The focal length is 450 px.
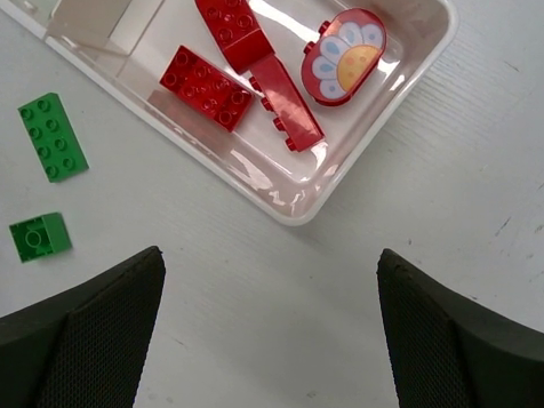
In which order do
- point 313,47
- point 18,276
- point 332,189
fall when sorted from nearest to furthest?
point 332,189 → point 313,47 → point 18,276

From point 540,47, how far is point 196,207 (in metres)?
0.268

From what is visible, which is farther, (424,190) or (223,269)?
(223,269)

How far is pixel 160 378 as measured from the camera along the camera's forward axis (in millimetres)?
373

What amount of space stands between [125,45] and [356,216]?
0.216 m

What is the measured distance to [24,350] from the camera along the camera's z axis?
0.236 ft

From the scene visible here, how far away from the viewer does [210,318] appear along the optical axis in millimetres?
358

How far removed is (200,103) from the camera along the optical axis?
316 millimetres

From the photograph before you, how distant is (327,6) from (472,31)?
101 mm

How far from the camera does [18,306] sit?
15.30 inches

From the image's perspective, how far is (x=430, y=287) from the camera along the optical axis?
0.106 meters

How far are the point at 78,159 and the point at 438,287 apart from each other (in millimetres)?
319

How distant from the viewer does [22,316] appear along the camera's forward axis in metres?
0.090

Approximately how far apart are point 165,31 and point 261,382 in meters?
0.281

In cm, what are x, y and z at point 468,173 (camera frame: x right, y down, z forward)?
(13.9, -2.2, 31.1)

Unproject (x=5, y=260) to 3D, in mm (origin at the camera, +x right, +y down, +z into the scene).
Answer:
(-227, 48, 385)

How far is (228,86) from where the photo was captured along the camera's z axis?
0.313m

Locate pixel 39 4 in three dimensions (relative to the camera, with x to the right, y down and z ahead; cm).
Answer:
(-17.1, -14.7, 33.3)

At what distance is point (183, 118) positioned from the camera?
31.8 cm

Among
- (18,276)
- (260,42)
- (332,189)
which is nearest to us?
(332,189)

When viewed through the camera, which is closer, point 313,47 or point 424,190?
point 313,47

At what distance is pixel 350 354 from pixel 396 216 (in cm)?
11.3

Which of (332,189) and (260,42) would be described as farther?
(260,42)
